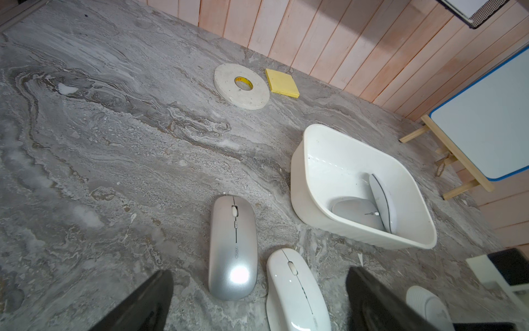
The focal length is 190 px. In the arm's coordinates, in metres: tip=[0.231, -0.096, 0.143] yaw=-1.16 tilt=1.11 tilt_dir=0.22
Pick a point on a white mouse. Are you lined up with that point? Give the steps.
White mouse: pixel (296, 308)
Going straight down, the gripper lands at: (217, 290)
Gap right in the image ≈ 0.079 m
Gap up in the image ≈ -0.014 m
Image right, in the arm's axes = (cos(yaw), sin(yaw)) = (cos(-1.16), sin(-1.16)) = (0.399, -0.917)
Image up, in the arm's axes = (-sin(yaw), cos(yaw)) = (0.917, 0.399)
Move = gap right × image right + gap up × image up = 0.079 × (0.399, -0.917) + (-0.014) × (0.917, 0.399) = (0.019, -0.078) m
Target = tip + move = (0.231, -0.096) + (0.019, -0.078) = (0.250, -0.174) m
Distance to move = √(0.019² + (-0.078)²) = 0.080 m
Lined up (within 0.02 m)? 0.080 ≥ 0.02, so no
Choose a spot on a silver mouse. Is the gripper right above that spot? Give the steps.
Silver mouse: pixel (232, 278)
Going straight down, the gripper lands at: (217, 290)
Gap right in the image ≈ 0.013 m
Gap up in the image ≈ 0.010 m
Image right, in the arm's axes = (cos(yaw), sin(yaw)) = (cos(-1.16), sin(-1.16)) = (0.399, -0.917)
Image up, in the arm's axes = (-sin(yaw), cos(yaw)) = (0.917, 0.399)
Move = gap right × image right + gap up × image up = 0.013 × (0.399, -0.917) + 0.010 × (0.917, 0.399) = (0.014, -0.008) m
Target = tip + move = (0.231, -0.096) + (0.014, -0.008) = (0.245, -0.104) m
Distance to move = √(0.014² + (-0.008)²) = 0.016 m
Lined up (within 0.02 m)? 0.016 < 0.02, so yes
